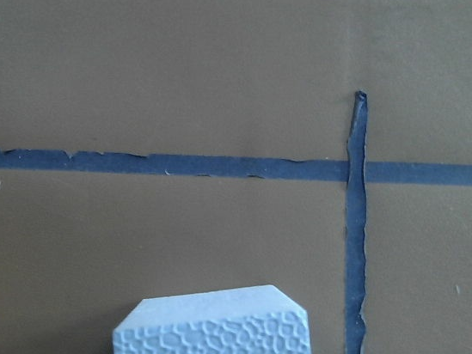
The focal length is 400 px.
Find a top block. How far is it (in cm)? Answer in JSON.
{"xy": [229, 349], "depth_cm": 11.9}
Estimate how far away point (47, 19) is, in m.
0.193
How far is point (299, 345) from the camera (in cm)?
11.9
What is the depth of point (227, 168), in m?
0.186
